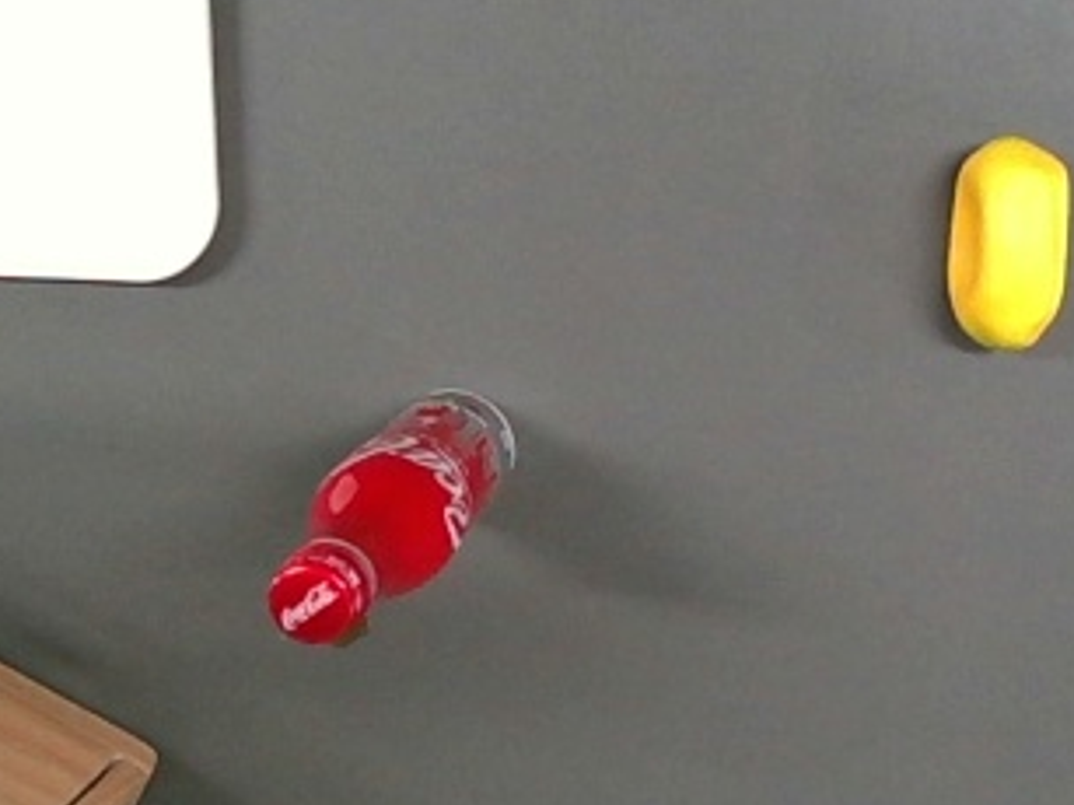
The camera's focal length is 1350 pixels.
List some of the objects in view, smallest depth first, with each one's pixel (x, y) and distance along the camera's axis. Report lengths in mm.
red soda bottle: [393, 516], 459 mm
yellow plastic object: [1009, 239], 512 mm

